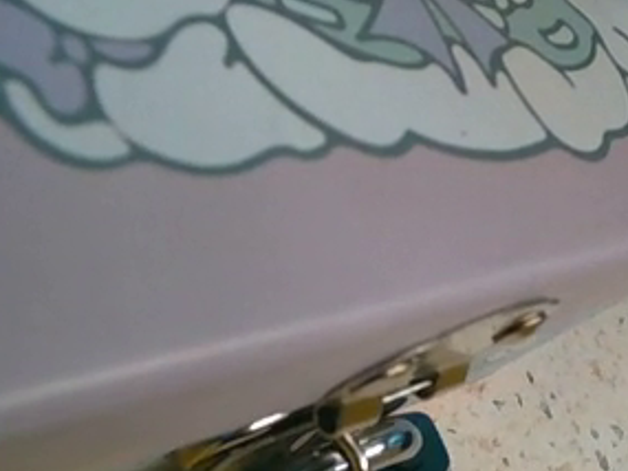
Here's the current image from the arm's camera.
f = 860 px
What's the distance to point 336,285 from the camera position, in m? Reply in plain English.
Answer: Point 336,285 sits 0.05 m from the camera.
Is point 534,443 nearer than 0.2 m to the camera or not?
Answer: yes
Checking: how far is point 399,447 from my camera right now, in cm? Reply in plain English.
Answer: The camera sees point 399,447 at a depth of 9 cm.
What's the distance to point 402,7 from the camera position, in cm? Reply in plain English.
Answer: Looking through the camera, point 402,7 is about 6 cm away.
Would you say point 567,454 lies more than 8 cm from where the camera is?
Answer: yes
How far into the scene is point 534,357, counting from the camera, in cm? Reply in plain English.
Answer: Point 534,357 sits 17 cm from the camera.
